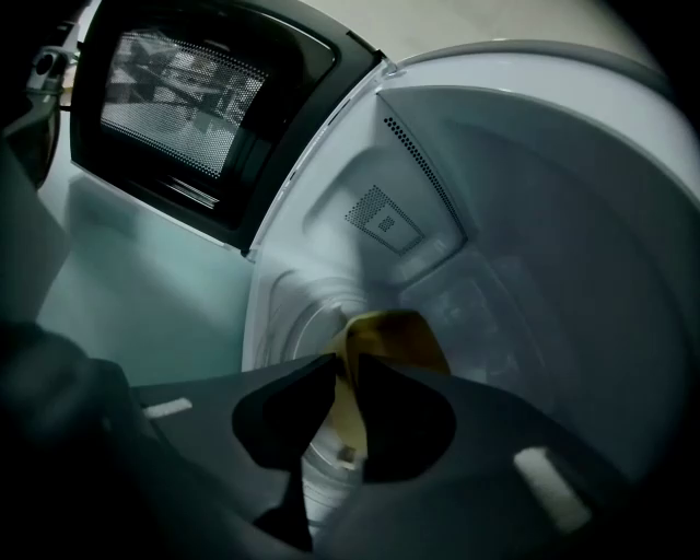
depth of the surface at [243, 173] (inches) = 5.5
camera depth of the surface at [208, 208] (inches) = 6.1
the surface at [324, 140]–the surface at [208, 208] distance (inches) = 6.0
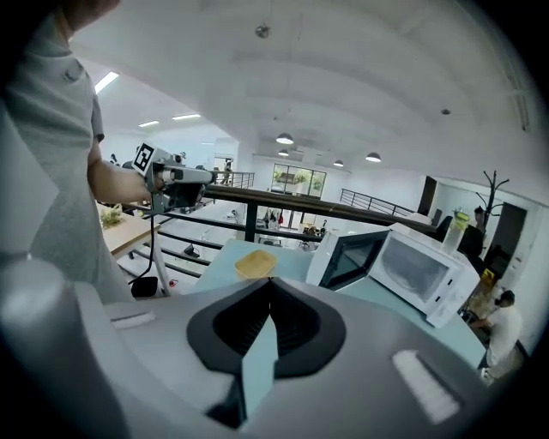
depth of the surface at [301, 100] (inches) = 122.9
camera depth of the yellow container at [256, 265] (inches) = 21.1
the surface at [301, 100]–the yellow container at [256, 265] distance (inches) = 180.3
